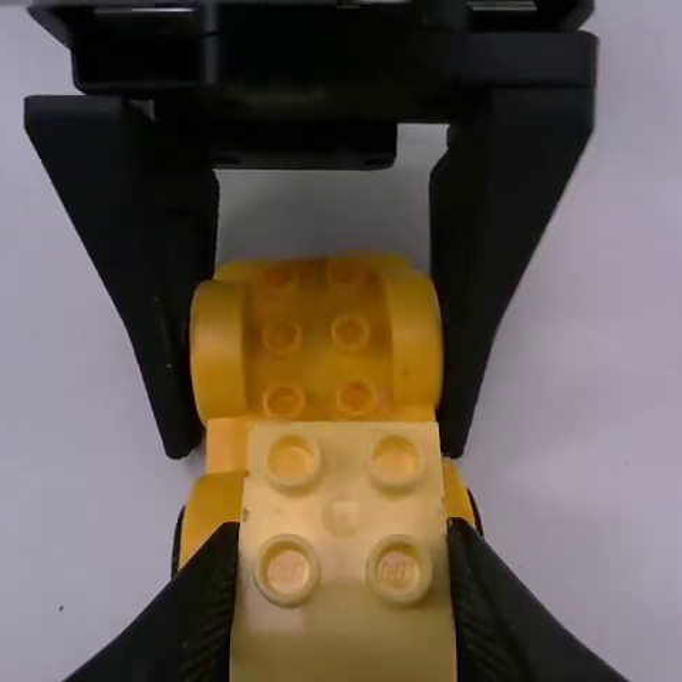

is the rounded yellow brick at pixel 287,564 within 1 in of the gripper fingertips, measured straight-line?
yes
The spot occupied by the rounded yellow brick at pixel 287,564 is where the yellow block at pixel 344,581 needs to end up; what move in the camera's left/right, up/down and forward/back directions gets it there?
0.3 in to the left, 0.1 in up, 0.0 in forward
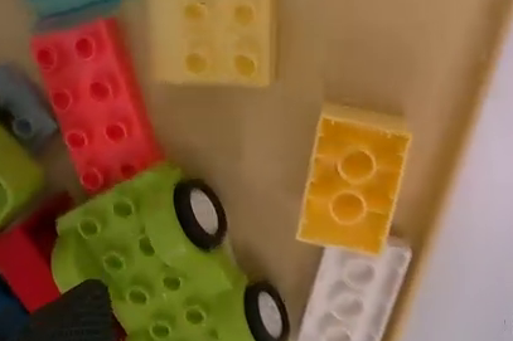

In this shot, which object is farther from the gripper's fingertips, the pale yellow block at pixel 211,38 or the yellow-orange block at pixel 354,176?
the pale yellow block
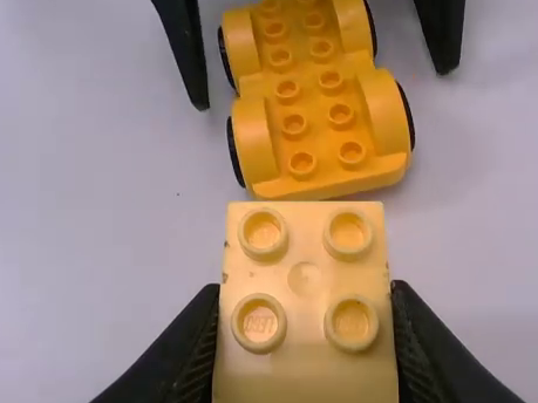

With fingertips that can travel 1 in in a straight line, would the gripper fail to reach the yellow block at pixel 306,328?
no
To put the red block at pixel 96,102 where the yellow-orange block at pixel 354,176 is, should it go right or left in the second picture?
right
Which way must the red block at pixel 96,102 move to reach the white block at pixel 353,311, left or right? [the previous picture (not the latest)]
right
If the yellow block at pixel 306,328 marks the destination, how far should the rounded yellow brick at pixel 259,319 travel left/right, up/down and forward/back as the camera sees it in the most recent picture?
0.3 in to the right, 0.1 in down, 0.0 in back
